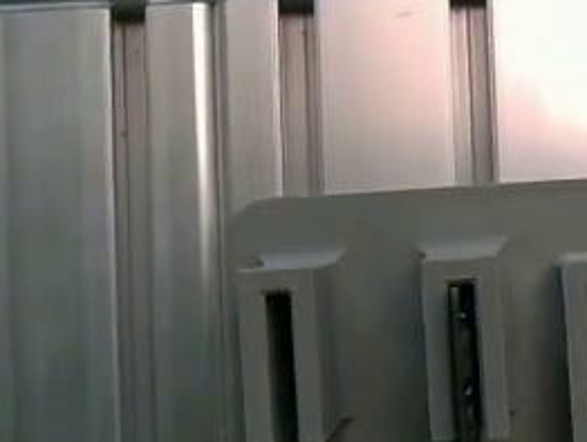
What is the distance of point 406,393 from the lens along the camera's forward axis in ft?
0.639

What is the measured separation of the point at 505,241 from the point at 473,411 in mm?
38

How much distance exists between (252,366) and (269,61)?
0.070 meters

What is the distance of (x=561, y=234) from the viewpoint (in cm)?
18.7

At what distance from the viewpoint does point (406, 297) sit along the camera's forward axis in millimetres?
194

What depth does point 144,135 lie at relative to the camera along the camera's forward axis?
8.34 inches

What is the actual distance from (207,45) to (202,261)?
0.049 meters

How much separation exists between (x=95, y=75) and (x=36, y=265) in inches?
1.80

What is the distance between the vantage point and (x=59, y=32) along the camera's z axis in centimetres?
21.5

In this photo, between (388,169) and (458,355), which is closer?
(458,355)

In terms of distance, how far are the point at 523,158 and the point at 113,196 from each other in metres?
0.094

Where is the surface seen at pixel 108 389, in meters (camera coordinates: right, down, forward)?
(-0.041, 0.038, 0.213)

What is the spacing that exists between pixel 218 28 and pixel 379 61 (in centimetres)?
3.8

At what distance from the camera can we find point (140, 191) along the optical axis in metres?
0.212

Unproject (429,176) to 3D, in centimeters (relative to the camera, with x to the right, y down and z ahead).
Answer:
(3.1, -1.0, 19.9)

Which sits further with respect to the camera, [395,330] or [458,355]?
[395,330]

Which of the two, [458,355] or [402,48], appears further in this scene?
[402,48]

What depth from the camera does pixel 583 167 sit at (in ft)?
0.632

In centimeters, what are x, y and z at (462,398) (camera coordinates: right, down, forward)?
(3.3, 3.5, 17.2)

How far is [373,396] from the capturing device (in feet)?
0.644

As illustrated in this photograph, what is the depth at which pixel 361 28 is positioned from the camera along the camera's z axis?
0.202 metres
